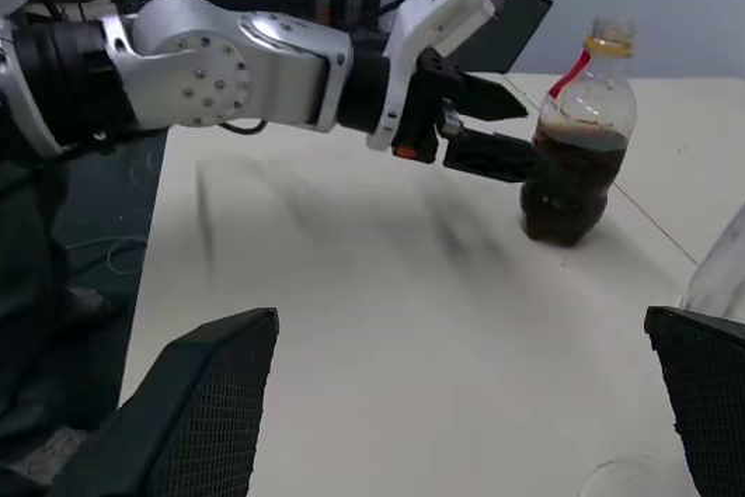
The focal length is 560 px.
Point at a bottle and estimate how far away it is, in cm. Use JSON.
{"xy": [587, 118], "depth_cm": 35.2}
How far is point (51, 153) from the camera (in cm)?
29.5
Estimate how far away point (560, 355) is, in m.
0.326
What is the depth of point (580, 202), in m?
0.385
